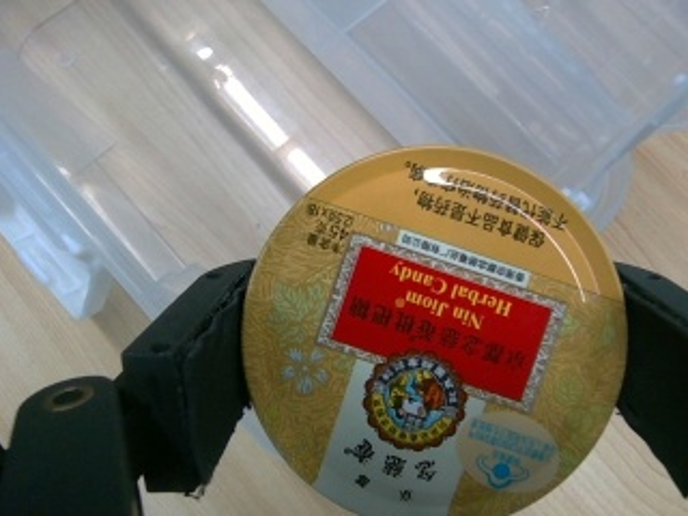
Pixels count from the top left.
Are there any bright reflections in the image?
Yes, light glares off the shiny lid and the clear plastic in the background.
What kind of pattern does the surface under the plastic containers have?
It has a light wood-grain pattern.
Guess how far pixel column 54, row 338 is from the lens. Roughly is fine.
Approximately 27 cm
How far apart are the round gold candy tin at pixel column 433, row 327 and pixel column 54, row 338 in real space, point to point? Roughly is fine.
Approximately 27 cm
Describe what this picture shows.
A black gripper holds a round gold tin of Nin Jiom Herbal Candy, seen upside down, above clear plastic containers on a pale wooden surface.
